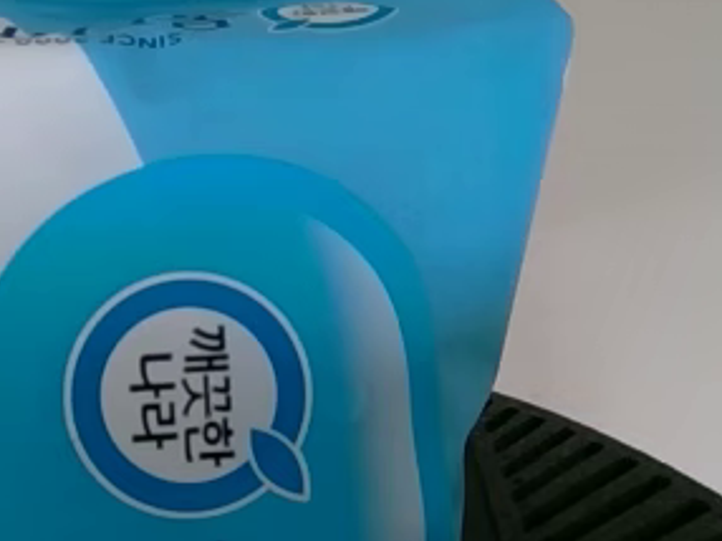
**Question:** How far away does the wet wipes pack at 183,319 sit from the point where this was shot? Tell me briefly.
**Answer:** The range from the camera to the wet wipes pack at 183,319 is 8.5 centimeters.

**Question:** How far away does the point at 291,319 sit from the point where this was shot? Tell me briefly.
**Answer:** The range from the camera to the point at 291,319 is 8.7 centimeters.

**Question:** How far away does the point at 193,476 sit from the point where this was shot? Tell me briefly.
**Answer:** The range from the camera to the point at 193,476 is 8.5 centimeters.

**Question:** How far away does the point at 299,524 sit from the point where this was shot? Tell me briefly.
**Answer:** The range from the camera to the point at 299,524 is 8.7 centimeters.

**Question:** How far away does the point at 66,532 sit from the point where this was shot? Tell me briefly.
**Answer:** The range from the camera to the point at 66,532 is 8.3 centimeters.

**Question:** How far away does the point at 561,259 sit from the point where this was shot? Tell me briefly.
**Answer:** The range from the camera to the point at 561,259 is 19.5 centimeters.

